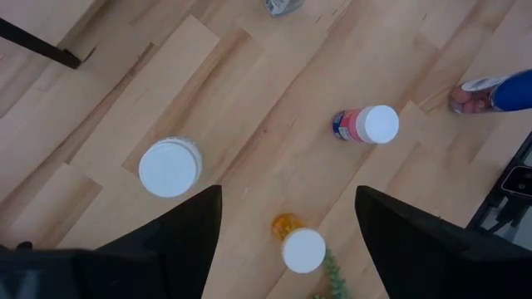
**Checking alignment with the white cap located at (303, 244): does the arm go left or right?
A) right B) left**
A)

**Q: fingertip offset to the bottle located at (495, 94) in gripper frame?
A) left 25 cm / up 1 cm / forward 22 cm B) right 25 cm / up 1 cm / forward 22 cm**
B)

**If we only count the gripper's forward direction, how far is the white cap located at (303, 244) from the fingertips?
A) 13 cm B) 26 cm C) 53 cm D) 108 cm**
A)

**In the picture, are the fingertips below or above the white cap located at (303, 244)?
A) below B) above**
B)

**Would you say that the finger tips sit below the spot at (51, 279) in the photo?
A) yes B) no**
B)

